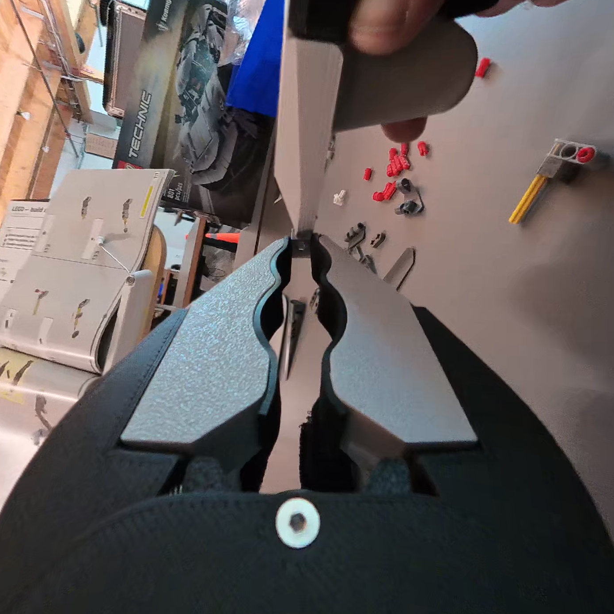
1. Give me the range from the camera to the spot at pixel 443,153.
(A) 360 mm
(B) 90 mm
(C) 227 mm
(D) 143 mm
(C) 227 mm
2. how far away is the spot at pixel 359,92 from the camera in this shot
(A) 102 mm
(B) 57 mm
(A) 102 mm
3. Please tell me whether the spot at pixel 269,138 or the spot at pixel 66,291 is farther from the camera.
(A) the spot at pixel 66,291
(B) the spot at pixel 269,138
(B) the spot at pixel 269,138
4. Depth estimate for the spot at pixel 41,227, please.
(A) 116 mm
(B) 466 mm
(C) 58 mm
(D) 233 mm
(B) 466 mm
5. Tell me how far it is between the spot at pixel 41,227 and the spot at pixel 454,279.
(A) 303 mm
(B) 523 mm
(B) 523 mm
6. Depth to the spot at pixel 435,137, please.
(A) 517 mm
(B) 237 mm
(B) 237 mm
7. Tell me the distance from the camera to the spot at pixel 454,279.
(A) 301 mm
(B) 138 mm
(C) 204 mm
(C) 204 mm
